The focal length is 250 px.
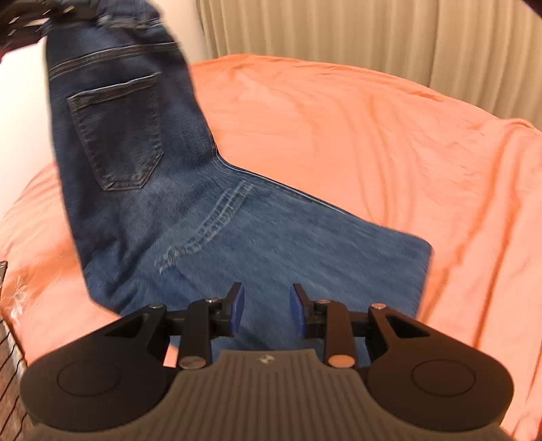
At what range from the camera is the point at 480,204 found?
12.91 inches

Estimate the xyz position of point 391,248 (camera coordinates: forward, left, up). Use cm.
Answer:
(26.6, -13.2, -2.1)

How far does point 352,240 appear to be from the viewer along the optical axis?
27.6cm

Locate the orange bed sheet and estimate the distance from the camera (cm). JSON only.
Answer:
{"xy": [355, 129], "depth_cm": 46.9}

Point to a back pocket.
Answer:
(115, 135)

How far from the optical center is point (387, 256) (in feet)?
0.85

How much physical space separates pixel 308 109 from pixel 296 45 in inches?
36.63

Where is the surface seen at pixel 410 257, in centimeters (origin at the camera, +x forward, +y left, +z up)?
(25.8, -15.4, -3.1)

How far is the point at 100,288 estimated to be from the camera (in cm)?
26.6

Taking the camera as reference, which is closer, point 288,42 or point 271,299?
point 271,299

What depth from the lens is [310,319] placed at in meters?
0.09

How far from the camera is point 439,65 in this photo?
858 millimetres

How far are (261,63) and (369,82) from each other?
0.41 meters

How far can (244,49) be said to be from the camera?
48.46 inches

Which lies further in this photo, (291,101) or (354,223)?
(291,101)

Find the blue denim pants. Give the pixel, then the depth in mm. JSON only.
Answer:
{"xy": [209, 238], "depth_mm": 304}

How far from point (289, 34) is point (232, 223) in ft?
4.26

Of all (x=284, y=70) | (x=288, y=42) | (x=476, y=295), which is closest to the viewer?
(x=476, y=295)

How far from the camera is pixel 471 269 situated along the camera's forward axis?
25.7 centimetres

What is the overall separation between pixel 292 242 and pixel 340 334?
0.701 feet
